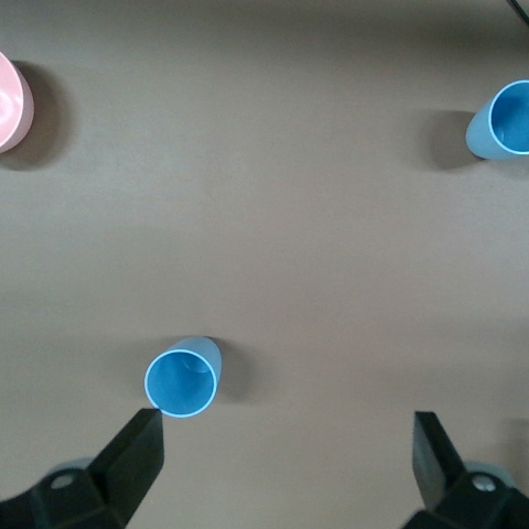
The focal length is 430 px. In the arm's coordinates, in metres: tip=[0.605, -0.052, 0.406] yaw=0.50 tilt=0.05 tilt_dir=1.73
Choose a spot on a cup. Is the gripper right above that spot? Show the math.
Cup: pixel (181, 380)
Going straight down, the gripper lands at: (304, 290)
Offset right in the image: about -0.156 m
Offset up in the image: about -0.107 m
Image right, in the arm's axes = (cos(yaw), sin(yaw)) = (cos(0.50), sin(0.50)) = (0.878, 0.479)
Image up, in the arm's axes = (-sin(yaw), cos(yaw)) = (-0.479, 0.878)
Move = offset right * image right + offset up * image up = -0.156 * (0.878, 0.479) + (-0.107) * (-0.479, 0.878) = (-0.086, -0.169) m
New position = tip + move = (0.605, -0.052) + (-0.086, -0.169) = (0.519, -0.221) m
Distance to move = sqrt((-0.086)^2 + (-0.169)^2) = 0.190 m
Lined up (within 0.02 m)? 0.190 >= 0.02, so no
